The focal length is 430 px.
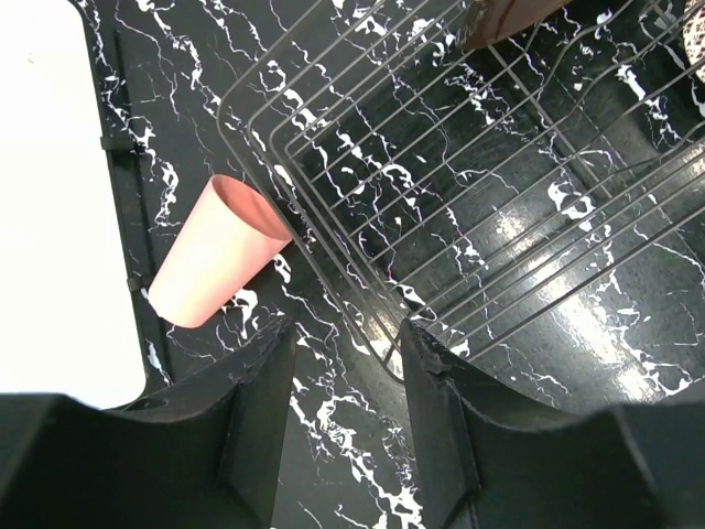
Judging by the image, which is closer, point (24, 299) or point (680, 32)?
point (680, 32)

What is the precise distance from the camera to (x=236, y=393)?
7.9cm

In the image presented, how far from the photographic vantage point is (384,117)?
0.398m

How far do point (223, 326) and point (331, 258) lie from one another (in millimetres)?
136

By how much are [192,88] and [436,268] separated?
30.7cm

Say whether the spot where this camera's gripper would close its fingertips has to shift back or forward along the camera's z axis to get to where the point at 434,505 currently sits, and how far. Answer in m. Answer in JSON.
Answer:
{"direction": "back", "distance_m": 0.053}

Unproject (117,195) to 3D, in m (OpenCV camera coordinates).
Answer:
(-0.245, -0.076, 0.442)

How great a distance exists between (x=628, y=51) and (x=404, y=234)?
0.239m

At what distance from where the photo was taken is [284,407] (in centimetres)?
13.2

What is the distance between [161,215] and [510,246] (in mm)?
351

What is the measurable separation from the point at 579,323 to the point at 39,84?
1.779 ft

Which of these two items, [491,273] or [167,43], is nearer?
[491,273]

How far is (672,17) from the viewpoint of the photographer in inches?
13.57

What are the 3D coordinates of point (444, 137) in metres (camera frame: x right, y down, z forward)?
(0.082, -0.119, 0.387)

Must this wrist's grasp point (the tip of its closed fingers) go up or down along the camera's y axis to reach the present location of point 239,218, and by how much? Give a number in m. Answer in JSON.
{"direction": "up", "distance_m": 0.059}

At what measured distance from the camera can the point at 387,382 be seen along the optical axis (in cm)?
41.0

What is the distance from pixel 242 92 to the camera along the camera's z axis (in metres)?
0.426

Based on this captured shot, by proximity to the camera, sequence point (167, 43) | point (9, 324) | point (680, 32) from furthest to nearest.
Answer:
point (167, 43)
point (9, 324)
point (680, 32)

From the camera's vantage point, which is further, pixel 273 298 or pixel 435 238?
pixel 273 298

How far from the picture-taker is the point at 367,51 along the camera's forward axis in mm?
396

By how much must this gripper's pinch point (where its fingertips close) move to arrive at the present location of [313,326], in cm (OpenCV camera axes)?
(-3.8, 3.8, 27.3)

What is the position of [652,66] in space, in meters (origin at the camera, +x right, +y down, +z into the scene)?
(0.246, -0.166, 0.350)

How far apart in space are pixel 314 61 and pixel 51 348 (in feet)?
1.180

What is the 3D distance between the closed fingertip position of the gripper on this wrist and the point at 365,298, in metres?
0.258

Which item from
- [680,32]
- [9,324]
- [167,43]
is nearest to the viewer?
[680,32]

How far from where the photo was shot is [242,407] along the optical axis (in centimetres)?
8.0

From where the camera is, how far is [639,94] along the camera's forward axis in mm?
353
